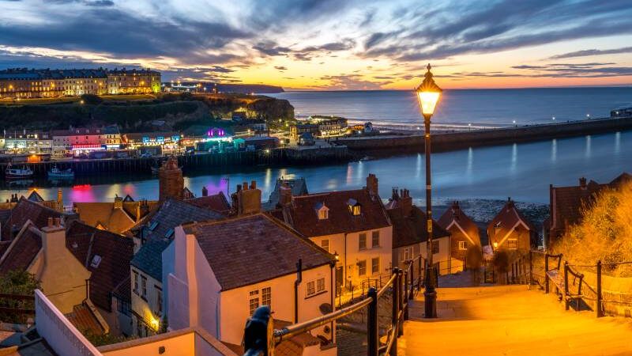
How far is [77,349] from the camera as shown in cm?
643

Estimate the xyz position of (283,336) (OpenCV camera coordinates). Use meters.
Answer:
(-0.18, 0.86, 3.11)

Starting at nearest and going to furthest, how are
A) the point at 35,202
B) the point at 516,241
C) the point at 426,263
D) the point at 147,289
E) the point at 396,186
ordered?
the point at 426,263, the point at 147,289, the point at 35,202, the point at 516,241, the point at 396,186

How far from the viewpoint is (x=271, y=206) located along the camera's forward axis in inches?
1435

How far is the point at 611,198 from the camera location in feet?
71.7

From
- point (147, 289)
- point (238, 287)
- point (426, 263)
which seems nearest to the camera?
point (426, 263)

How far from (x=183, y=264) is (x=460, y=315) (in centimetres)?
782

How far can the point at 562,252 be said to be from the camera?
20438mm

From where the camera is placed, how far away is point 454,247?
109 ft

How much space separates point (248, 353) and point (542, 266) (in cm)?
2151

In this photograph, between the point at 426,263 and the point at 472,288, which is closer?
the point at 426,263

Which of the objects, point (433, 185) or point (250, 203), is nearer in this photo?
point (250, 203)

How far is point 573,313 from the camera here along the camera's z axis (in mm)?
11242

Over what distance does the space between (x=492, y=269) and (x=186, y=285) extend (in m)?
16.3

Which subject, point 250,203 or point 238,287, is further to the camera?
point 250,203

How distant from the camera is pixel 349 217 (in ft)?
91.0

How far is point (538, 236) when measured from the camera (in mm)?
34781

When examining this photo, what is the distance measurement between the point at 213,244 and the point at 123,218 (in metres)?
19.2

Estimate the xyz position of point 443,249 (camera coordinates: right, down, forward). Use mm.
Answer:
(6958, 3899, 31391)

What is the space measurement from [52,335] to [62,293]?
40.4ft

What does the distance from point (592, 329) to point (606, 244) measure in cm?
1067

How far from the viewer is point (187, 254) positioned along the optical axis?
1562cm

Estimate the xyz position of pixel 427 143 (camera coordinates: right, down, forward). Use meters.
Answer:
(2.13, -0.65, 10.96)
